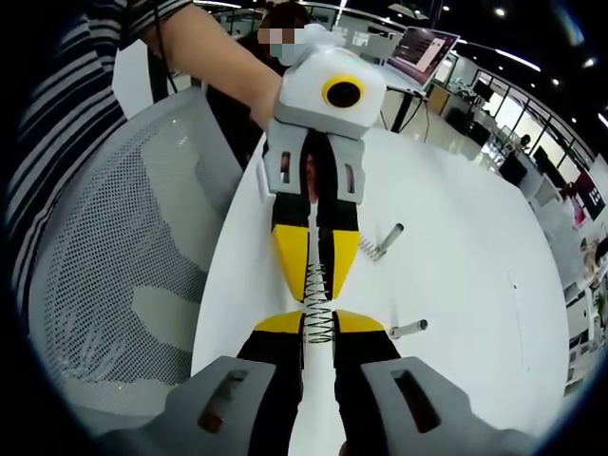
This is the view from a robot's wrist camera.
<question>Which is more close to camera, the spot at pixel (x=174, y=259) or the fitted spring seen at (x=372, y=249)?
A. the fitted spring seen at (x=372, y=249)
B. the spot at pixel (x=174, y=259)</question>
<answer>B</answer>
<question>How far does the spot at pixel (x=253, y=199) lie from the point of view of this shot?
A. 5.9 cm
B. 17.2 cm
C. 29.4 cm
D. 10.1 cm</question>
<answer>C</answer>
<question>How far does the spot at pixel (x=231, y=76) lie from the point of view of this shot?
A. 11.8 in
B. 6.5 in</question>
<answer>B</answer>
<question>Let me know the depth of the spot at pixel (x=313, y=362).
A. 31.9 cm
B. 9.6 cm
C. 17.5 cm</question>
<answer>C</answer>
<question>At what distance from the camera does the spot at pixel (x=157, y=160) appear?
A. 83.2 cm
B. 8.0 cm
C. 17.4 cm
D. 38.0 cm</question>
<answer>C</answer>
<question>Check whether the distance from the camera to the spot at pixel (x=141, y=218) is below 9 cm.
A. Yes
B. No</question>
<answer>B</answer>
